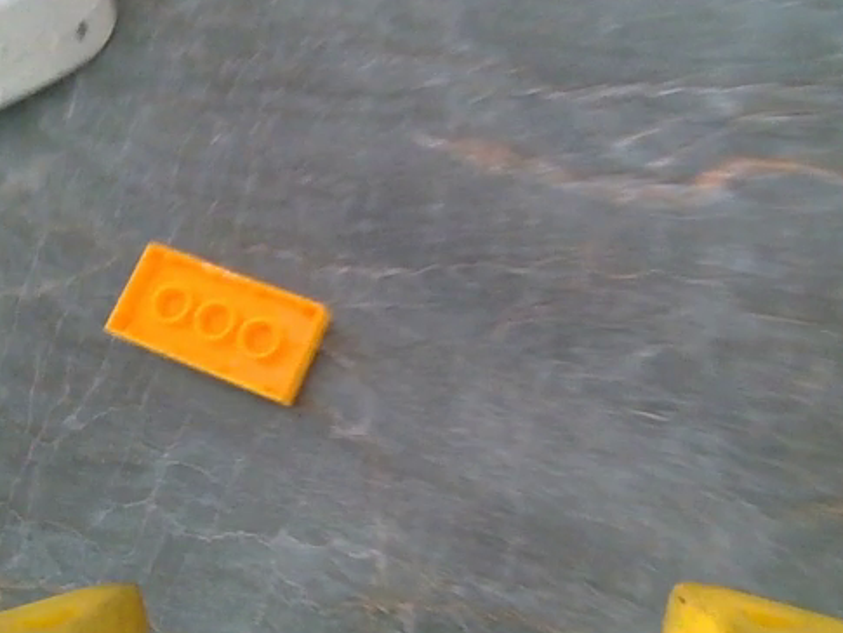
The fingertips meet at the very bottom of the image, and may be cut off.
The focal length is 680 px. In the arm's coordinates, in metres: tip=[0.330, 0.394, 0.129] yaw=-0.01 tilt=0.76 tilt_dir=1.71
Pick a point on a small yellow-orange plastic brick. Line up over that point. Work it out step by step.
Small yellow-orange plastic brick: at (244, 331)
Where the gripper would land: (454, 591)
Gap right in the image: about -0.062 m
Gap up in the image: about 0.075 m
Image right, in the arm's axes = (cos(yaw), sin(yaw)) = (cos(-0.01), sin(-0.01)) = (1.000, -0.010)
Image up, in the arm's axes = (-sin(yaw), cos(yaw)) = (0.010, 1.000)
Move = gap right * image right + gap up * image up = -0.062 * (1.000, -0.010) + 0.075 * (0.010, 1.000) = (-0.061, 0.076) m
Goal = tip + move = (0.330, 0.394) + (-0.061, 0.076) = (0.269, 0.470) m
Distance to move = sqrt((-0.061)^2 + 0.076^2) = 0.097 m
Lined up before moving (within 0.02 m)? 0.097 >= 0.02, so no
